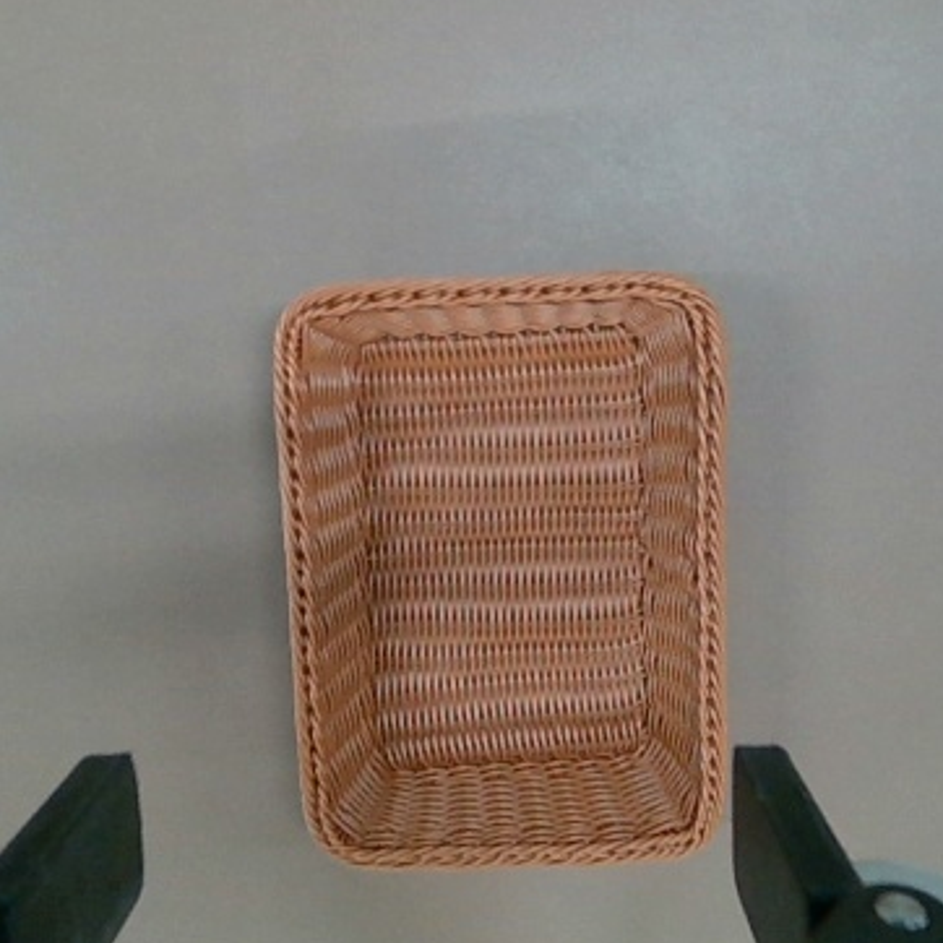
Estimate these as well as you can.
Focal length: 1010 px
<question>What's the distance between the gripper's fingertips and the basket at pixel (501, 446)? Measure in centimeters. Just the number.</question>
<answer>44.4</answer>
